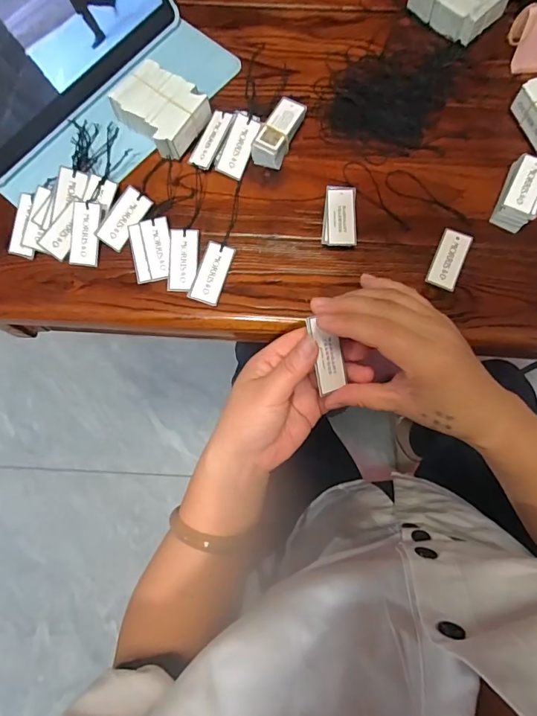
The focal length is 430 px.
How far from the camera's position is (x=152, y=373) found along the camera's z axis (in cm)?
114.4

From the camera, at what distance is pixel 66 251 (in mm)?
404

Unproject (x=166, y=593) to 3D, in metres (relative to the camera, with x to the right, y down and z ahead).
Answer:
(-0.075, 0.175, 0.322)

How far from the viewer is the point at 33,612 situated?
3.252 ft

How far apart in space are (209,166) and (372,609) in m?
0.39

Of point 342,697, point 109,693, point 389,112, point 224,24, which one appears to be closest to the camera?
point 342,697

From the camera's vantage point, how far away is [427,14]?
17.91 inches

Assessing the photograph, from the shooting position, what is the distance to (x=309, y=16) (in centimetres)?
47.4

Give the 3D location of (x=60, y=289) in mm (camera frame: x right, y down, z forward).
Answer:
(-190, -63, 396)

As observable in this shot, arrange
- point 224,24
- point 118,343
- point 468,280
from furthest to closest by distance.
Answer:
point 118,343, point 224,24, point 468,280

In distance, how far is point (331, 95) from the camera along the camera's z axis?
0.44 meters

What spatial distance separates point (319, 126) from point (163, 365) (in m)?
0.85

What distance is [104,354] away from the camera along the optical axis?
3.718ft

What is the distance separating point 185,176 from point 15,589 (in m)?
1.06

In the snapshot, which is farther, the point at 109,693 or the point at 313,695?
the point at 109,693

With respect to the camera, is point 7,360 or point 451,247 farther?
point 7,360

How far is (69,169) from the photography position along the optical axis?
399 mm

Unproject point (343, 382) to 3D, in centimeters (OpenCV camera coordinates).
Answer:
(5.5, 1.8, 31.7)

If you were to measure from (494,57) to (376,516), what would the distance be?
47.5cm

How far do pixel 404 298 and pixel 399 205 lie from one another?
0.16m

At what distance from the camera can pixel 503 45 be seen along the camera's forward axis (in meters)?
0.45

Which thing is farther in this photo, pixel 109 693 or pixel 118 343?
pixel 118 343

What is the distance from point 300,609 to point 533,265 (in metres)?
0.35
